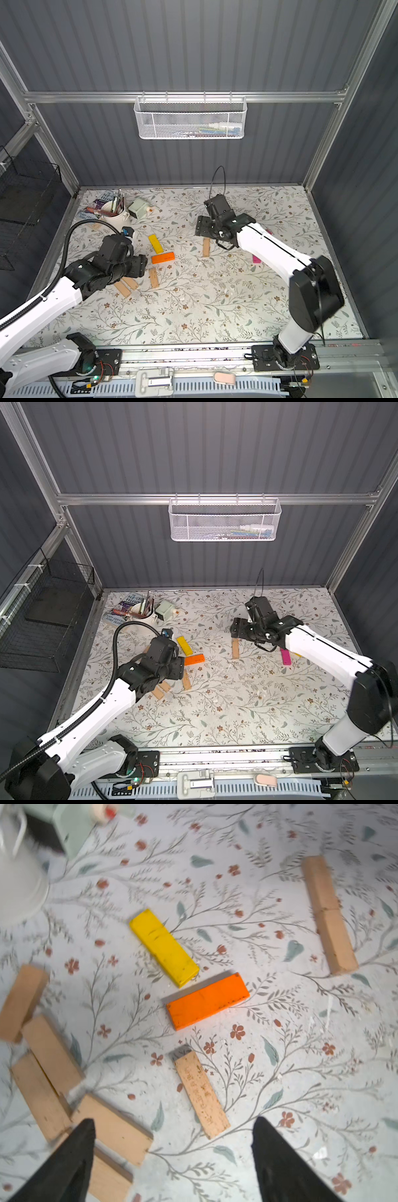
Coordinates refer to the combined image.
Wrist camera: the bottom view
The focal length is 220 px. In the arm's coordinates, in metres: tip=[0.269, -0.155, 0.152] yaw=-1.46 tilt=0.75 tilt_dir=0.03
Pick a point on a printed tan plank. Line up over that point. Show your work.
Printed tan plank: at (202, 1093)
Spot straight below the gripper: (162, 1094)
Error right in the picture ≈ 0.038 m
Error up in the picture ≈ 0.002 m
Picture right, in the arm's axes = (cos(yaw), sin(yaw)) = (cos(-1.46), sin(-1.46)) = (0.111, -0.994)
Picture up, in the arm's axes = (-sin(yaw), cos(yaw)) = (0.994, 0.111)
Move = error right × picture right + error up × picture up = 0.038 × (0.111, -0.994) + 0.002 × (0.994, 0.111) = (0.006, -0.038) m
New position = tip + move = (0.269, -0.155) + (0.006, -0.038) = (0.275, -0.193) m
Length of the move = √(0.006² + (-0.038)²) = 0.038 m
Lined up to begin with (within 0.02 m)? 0.038 ≥ 0.02, so no
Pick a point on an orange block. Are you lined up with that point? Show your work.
Orange block: at (207, 1001)
Spot straight below the gripper: (162, 1094)
Error right in the picture ≈ 0.047 m
Error up in the picture ≈ 0.087 m
Picture right, in the arm's axes = (cos(yaw), sin(yaw)) = (cos(-1.46), sin(-1.46)) = (0.111, -0.994)
Picture up, in the arm's axes = (-sin(yaw), cos(yaw)) = (0.994, 0.111)
Move = error right × picture right + error up × picture up = 0.047 × (0.111, -0.994) + 0.087 × (0.994, 0.111) = (0.092, -0.037) m
New position = tip + move = (0.269, -0.155) + (0.092, -0.037) = (0.361, -0.192) m
Length of the move = √(0.092² + (-0.037)²) = 0.099 m
Lined up (within 0.02 m)? 0.099 ≥ 0.02, so no
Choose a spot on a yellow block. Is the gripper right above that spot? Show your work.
Yellow block: at (163, 946)
Spot straight below the gripper: (162, 1094)
Error right in the picture ≈ 0.000 m
Error up in the picture ≈ 0.145 m
Picture right, in the arm's axes = (cos(yaw), sin(yaw)) = (cos(-1.46), sin(-1.46)) = (0.111, -0.994)
Picture up, in the arm's axes = (-sin(yaw), cos(yaw)) = (0.994, 0.111)
Move = error right × picture right + error up × picture up = 0.000 × (0.111, -0.994) + 0.145 × (0.994, 0.111) = (0.144, 0.016) m
New position = tip + move = (0.269, -0.155) + (0.144, 0.016) = (0.413, -0.139) m
Length of the move = √(0.144² + 0.016²) = 0.145 m
Lined up (within 0.02 m)? 0.145 ≥ 0.02, so no
